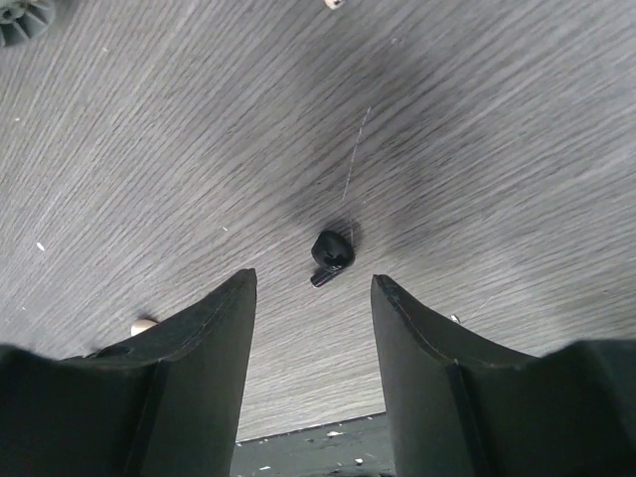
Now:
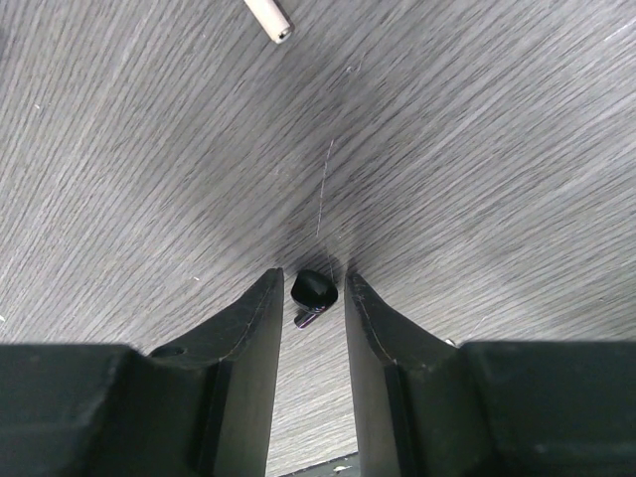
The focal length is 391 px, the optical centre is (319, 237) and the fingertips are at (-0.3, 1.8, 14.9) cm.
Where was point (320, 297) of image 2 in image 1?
[338, 258]
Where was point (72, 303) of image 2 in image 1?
[107, 240]
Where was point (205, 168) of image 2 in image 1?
[248, 123]
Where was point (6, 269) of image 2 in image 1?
[53, 202]
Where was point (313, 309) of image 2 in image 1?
[331, 267]
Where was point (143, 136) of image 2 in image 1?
[196, 87]
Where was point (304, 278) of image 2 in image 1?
[326, 239]
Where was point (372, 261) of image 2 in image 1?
[391, 229]
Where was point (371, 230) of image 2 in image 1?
[394, 198]
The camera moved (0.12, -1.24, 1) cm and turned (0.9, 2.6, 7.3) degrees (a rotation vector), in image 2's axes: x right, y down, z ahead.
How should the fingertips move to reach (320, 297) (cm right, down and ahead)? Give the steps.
Match in image 1: (338, 258)
Lens distortion: small
Without the rotation = (338, 258) rotated by (-0.9, -2.6, -7.3) degrees = (323, 263)
Shift in y = 263 − 297 = -34 px
Pixels from centre = 263 − 237 = 26 px
Depth = (focal length × move down − pixels from centre × move ahead) ÷ shift = (391 × (-1.24) − 26 × 1) ÷ (-34) = (-484.84 − 26) ÷ (-34) = -510.84 ÷ (-34) = 15.0 cm
Right of the camera = (x − centre x) × depth ÷ focal length = (320 − 319) × 15.0 ÷ 391 = 0.0 cm
Down from the camera = (y − centre y) × depth ÷ focal length = (297 − 237) × 15.0 ÷ 391 = 2.3 cm
Offset = (right, down, depth) − fingertips = (0.0, 2.3, 15.0) − (-0.3, 1.8, 14.9) = (0.3, 0.5, 0.1) cm
Between the fingers? yes
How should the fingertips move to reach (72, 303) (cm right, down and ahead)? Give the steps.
Match in image 1: (107, 240)
Lens distortion: small
Without the rotation = (107, 240) rotated by (-0.9, -2.6, -7.3) degrees = (86, 275)
Shift in y = 275 − 303 = -28 px
Pixels from centre = 275 − 237 = 38 px
Depth = (focal length × move down − pixels from centre × move ahead) ÷ shift = (391 × (-1.24) − 38 × 1) ÷ (-28) = (-484.84 − 38) ÷ (-28) = -522.84 ÷ (-28) = 18.7 cm
Right of the camera ≈ -12.0 cm
Down from the camera ≈ 3.2 cm
Offset = (right, down, depth) − fingertips = (-12.0, 3.2, 18.7) − (-0.3, 1.8, 14.9) = (-11.7, 1.4, 3.8) cm
Between the fingers? no
